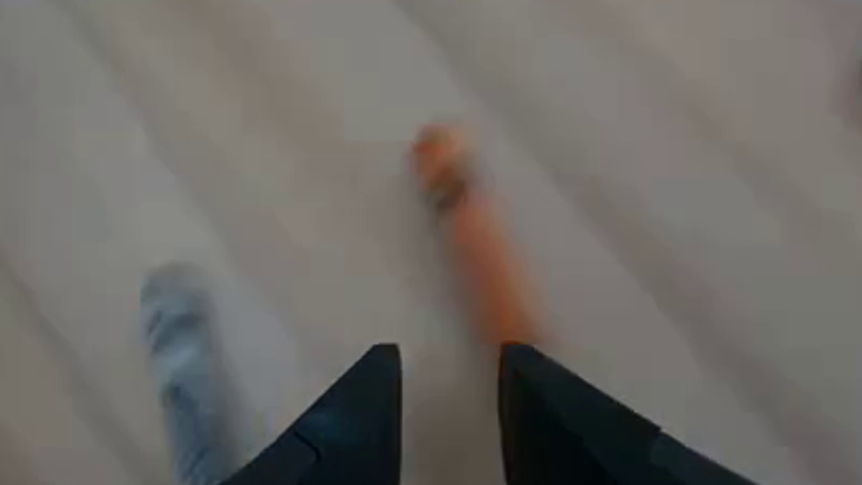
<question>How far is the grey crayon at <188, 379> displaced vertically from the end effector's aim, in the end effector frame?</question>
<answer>1.1 centimeters down</answer>
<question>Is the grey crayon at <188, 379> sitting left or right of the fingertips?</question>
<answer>left</answer>
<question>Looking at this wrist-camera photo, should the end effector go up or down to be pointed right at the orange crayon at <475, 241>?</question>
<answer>up</answer>
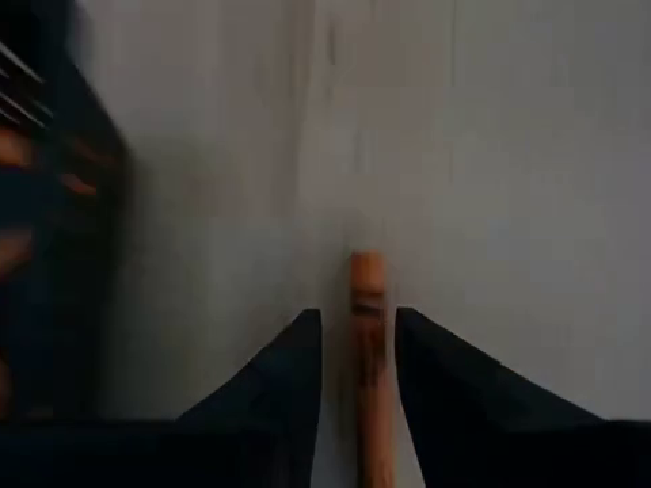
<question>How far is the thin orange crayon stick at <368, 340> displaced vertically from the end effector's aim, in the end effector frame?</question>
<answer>0.5 centimeters down</answer>
